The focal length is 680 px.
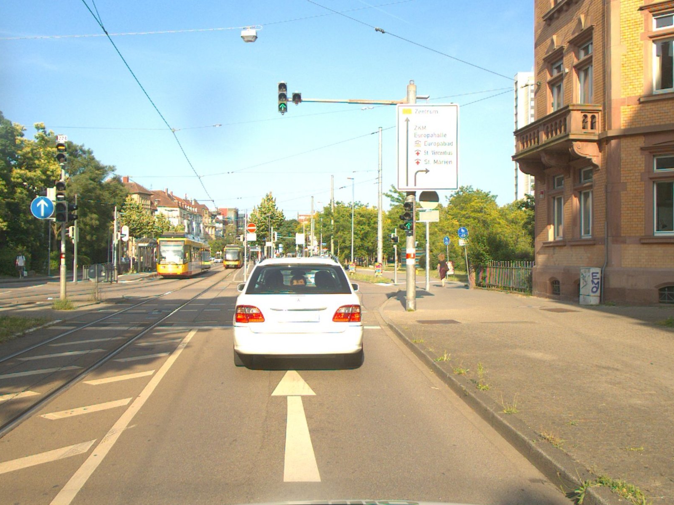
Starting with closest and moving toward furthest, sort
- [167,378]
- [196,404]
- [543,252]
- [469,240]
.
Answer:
[196,404]
[167,378]
[543,252]
[469,240]

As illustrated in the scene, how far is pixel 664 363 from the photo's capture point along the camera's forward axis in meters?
8.84

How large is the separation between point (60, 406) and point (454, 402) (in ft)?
13.7

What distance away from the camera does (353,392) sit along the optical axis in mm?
7819

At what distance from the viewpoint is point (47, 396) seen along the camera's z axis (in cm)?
761

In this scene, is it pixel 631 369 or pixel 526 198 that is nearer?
pixel 631 369

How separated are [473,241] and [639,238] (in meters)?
12.8

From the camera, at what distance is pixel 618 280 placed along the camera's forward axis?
19166mm

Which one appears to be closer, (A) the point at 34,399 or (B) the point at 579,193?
(A) the point at 34,399

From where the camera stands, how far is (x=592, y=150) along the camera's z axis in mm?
19896

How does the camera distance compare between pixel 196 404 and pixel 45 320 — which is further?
pixel 45 320

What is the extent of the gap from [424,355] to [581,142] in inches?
478

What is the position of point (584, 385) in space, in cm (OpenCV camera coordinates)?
(270, 139, 749)

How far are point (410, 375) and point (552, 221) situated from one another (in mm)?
16312

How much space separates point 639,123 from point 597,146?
135cm

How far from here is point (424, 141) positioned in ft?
64.9

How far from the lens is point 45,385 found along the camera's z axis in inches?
320

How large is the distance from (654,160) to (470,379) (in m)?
13.7

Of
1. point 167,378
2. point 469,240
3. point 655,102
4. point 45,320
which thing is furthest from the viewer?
point 469,240

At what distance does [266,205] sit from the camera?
186 ft

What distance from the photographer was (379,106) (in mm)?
19830

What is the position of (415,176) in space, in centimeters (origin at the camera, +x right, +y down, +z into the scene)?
(228, -212, 1977)

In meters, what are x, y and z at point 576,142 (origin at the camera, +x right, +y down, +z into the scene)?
(7.00, -3.07, 19.92)
